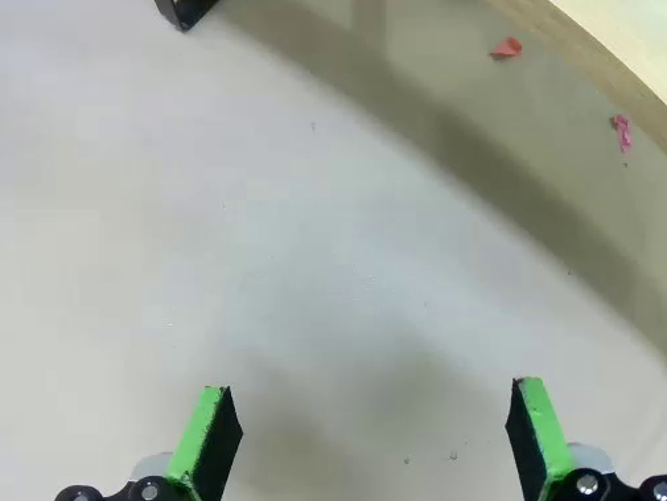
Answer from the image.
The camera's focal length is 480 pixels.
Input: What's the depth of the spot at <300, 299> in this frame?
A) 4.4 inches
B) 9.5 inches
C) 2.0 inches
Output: B
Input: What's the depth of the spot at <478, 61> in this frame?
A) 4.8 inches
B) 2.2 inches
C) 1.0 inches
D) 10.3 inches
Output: D
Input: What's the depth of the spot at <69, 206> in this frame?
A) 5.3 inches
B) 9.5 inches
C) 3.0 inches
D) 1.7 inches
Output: B
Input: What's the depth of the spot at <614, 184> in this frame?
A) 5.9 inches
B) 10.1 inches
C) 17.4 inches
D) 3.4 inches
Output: B
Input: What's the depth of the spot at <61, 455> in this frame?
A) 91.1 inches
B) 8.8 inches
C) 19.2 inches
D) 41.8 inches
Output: B
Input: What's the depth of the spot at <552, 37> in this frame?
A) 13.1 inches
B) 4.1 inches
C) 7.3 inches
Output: B
